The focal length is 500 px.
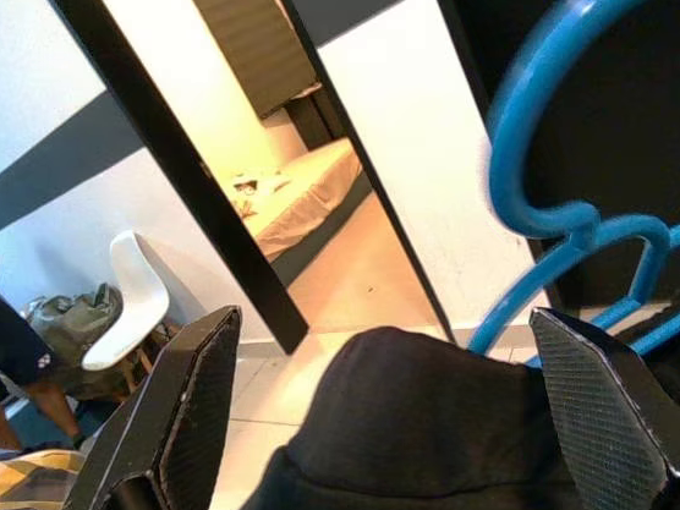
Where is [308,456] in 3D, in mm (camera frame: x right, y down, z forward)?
(-8, 49, 119)

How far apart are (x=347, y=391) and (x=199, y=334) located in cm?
4.6

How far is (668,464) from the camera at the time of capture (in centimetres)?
6.4

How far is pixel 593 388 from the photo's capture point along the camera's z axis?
8.4 cm

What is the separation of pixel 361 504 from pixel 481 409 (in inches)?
1.53

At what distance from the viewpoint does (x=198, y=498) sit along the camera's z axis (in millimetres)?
79

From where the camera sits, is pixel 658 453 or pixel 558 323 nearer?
pixel 658 453

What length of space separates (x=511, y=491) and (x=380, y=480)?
0.03 metres

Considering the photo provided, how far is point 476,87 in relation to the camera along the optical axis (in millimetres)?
943

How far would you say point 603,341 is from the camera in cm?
8.8

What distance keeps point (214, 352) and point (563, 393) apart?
6.8cm

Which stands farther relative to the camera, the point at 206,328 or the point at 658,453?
the point at 206,328

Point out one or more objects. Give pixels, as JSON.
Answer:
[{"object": "white chair", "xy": [127, 314]}, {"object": "hanger hook", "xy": [510, 142]}]

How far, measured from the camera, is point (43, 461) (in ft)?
2.50

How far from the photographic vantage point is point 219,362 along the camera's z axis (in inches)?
3.63

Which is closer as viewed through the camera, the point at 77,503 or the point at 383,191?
the point at 77,503

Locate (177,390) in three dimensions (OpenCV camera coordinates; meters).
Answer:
(-0.025, 0.021, 0.078)

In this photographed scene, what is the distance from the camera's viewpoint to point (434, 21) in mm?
934
